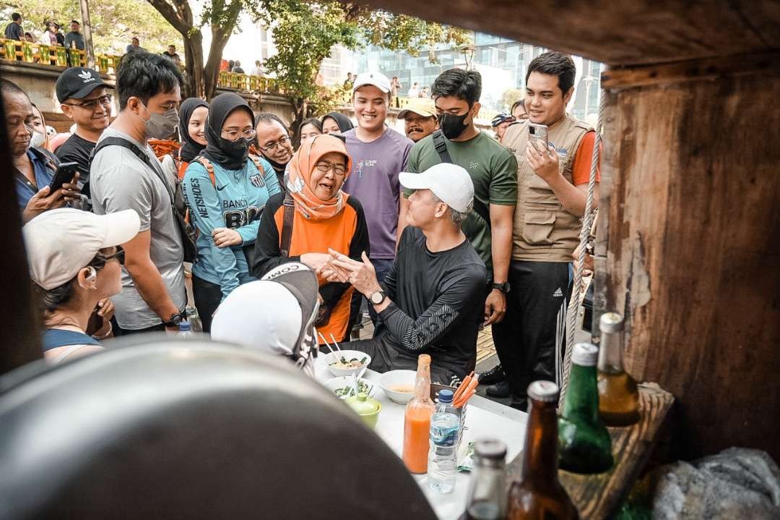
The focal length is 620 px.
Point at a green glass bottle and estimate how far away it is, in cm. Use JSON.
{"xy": [583, 418], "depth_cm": 95.2}
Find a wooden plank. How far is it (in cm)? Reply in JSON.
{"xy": [625, 454], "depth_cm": 93.4}
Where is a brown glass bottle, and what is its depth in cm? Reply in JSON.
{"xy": [540, 462], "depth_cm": 86.8}
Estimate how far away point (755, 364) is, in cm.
98.4
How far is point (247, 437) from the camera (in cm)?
54.5
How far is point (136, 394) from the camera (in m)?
0.531
